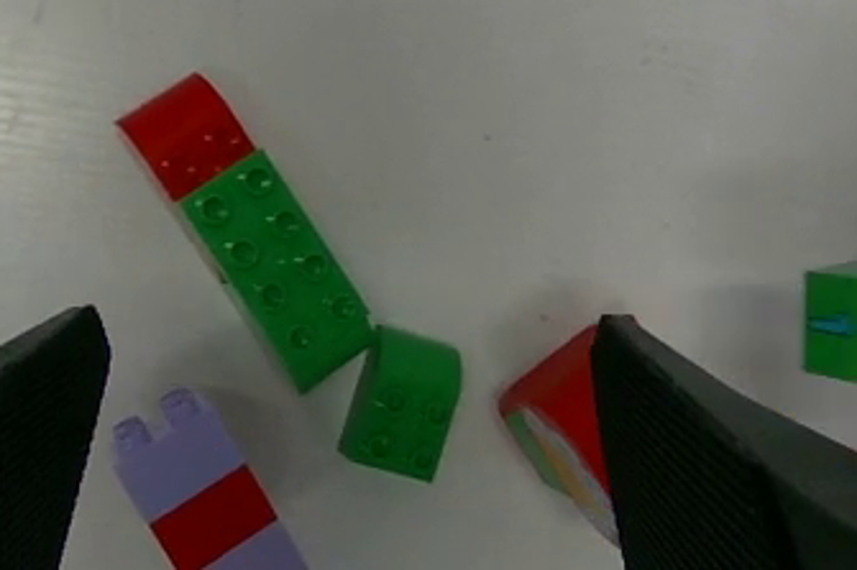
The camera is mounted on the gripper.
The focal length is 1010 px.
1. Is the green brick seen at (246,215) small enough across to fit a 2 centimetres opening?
no
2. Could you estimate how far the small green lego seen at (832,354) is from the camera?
29.6 centimetres
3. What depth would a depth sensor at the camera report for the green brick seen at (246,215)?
30.7 centimetres
